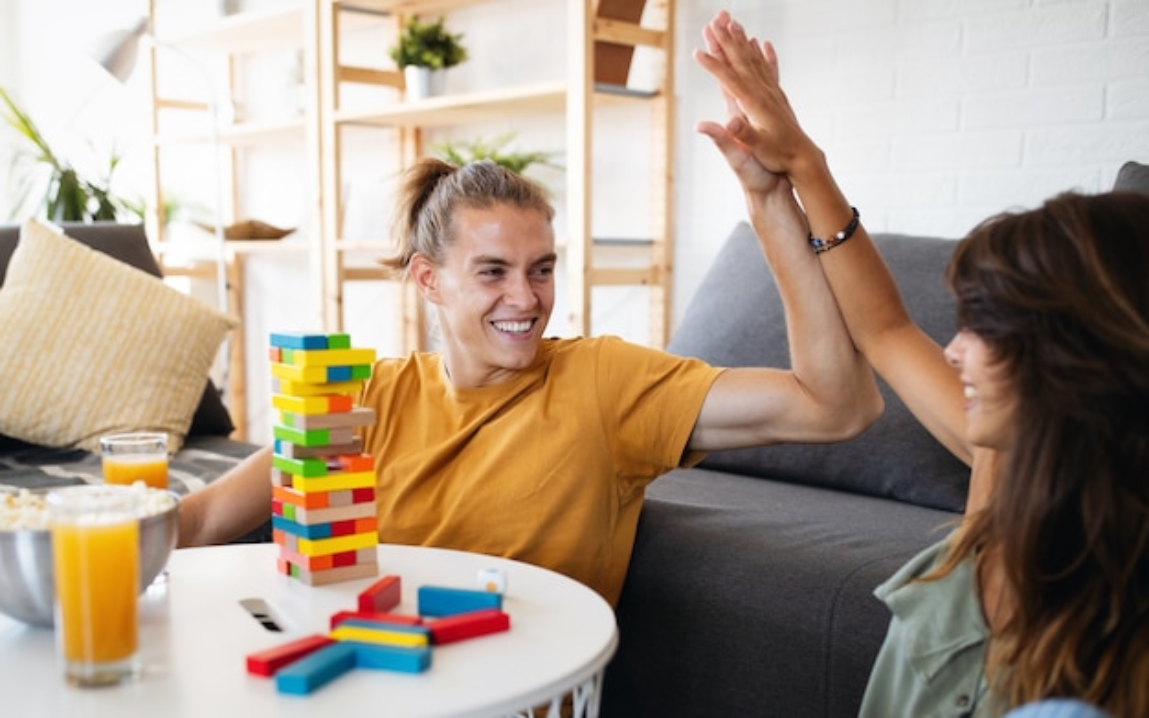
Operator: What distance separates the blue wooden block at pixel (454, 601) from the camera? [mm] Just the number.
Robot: 1548
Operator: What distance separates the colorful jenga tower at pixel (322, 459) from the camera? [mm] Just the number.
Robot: 1652
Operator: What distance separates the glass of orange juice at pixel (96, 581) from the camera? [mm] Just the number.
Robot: 1380
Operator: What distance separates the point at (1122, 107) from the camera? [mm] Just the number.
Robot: 2459
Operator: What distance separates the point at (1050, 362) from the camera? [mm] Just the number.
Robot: 1374
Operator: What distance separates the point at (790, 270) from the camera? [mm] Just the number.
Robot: 1763
